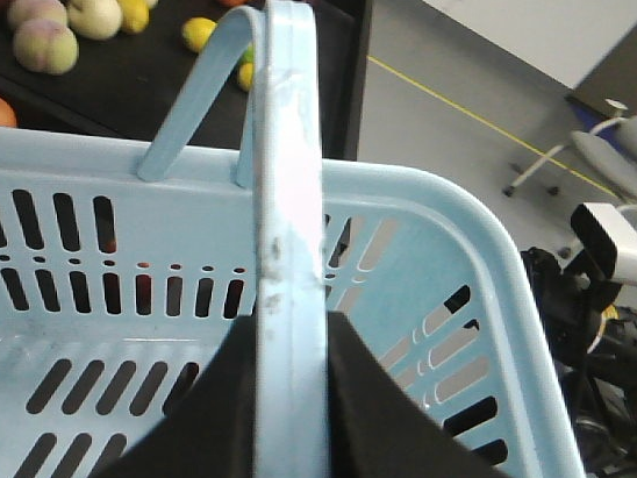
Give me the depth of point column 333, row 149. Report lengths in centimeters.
99.3cm.

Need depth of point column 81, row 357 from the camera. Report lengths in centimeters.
33.9cm.

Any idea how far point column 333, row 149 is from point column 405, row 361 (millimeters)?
710mm.

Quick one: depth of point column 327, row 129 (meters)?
1.083m.

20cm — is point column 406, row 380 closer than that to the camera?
No.

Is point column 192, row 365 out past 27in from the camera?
No.

